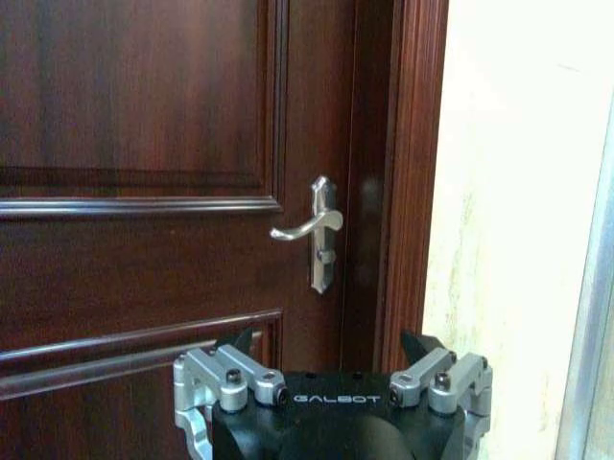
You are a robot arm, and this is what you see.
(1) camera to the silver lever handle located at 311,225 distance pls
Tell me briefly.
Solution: Somewhere near 48.8 centimeters.
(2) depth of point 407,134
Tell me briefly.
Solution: Estimated at 46.2 centimeters.
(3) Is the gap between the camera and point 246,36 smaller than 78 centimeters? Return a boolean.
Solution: true
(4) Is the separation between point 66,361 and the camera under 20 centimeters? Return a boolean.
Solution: false
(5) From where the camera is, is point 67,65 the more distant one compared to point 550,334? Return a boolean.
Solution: false
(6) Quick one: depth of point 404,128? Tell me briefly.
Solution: 46.1 centimeters, roughly.
